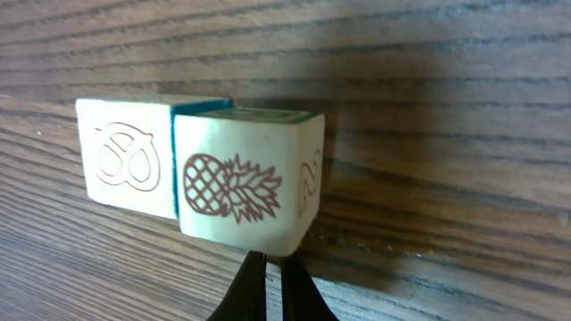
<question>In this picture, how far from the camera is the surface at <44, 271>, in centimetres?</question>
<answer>15.2 cm</answer>
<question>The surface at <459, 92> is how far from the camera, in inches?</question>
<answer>2.8 in</answer>
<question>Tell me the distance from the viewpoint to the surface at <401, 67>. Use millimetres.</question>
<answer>75 mm</answer>
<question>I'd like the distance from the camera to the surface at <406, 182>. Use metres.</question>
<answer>0.081 m</answer>
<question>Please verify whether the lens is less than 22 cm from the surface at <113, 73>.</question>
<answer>yes</answer>
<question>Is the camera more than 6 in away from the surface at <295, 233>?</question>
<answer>no</answer>
